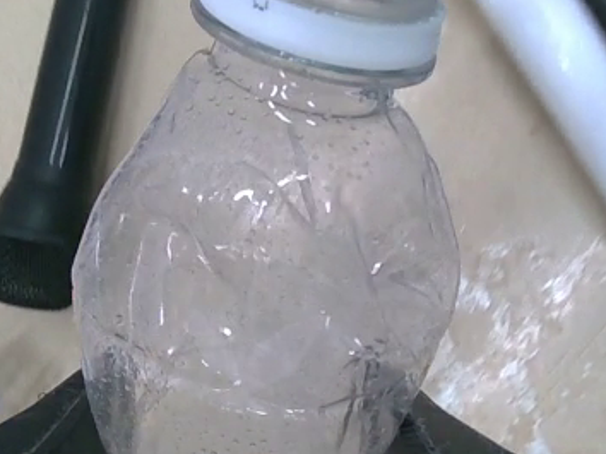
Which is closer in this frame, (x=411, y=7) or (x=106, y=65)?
(x=411, y=7)

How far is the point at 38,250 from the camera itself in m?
0.276

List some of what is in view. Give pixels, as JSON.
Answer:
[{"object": "clear crinkled bottle", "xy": [262, 304]}]

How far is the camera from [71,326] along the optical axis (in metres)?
0.318

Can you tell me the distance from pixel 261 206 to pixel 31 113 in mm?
246

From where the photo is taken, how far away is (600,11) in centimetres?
29.6

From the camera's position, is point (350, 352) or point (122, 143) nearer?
point (350, 352)

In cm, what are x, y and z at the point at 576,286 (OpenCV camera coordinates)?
(12.5, 2.8, 30.7)

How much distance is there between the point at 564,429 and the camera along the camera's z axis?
0.996ft

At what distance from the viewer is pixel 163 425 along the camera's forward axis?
90 millimetres

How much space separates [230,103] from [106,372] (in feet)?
0.135

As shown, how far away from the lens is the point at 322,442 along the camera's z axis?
0.092 meters

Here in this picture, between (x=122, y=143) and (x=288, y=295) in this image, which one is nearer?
(x=288, y=295)

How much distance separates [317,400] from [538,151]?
0.833 feet

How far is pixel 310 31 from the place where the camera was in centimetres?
7.4

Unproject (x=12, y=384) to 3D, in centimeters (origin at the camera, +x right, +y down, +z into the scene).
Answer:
(-14.2, 7.7, 31.8)

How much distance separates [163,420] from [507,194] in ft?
0.827

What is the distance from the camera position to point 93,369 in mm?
95
